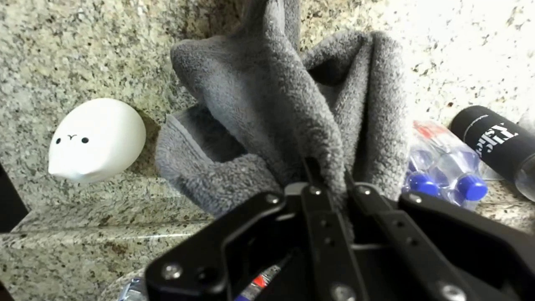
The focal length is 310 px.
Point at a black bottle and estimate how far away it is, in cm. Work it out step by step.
Pixel: (497, 138)
Endpoints: (488, 165), (520, 126)
Size in pixels = sqrt((520 - 488)^2 + (165 - 126)^2) = 50 px
Actual size: about 7.1 cm
Depth = focal length * actual size / size in pixels = 310 * 7.1 / 50 = 44.0 cm
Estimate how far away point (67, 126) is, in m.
0.43
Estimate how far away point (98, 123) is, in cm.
44.0
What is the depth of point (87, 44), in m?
0.48
